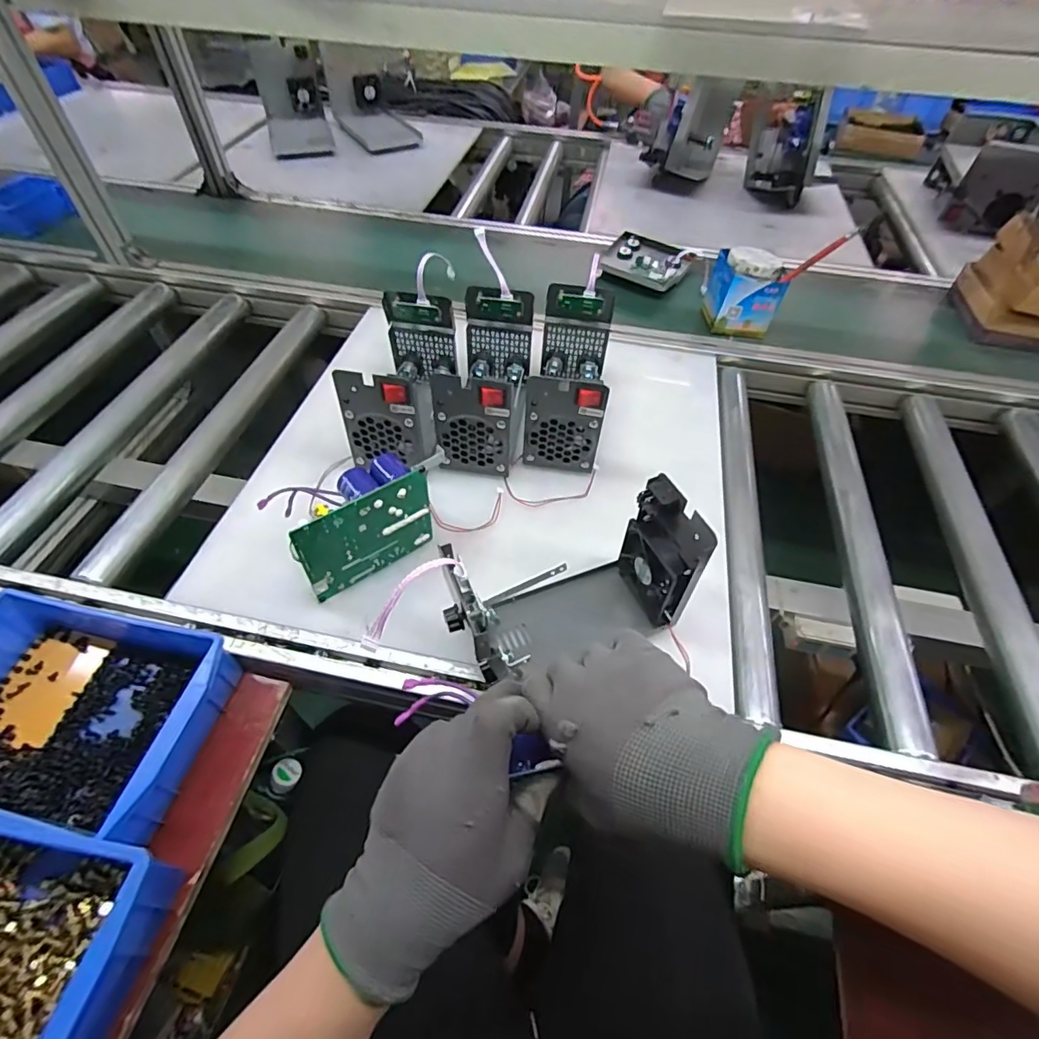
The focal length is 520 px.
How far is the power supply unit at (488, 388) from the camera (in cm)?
67.9
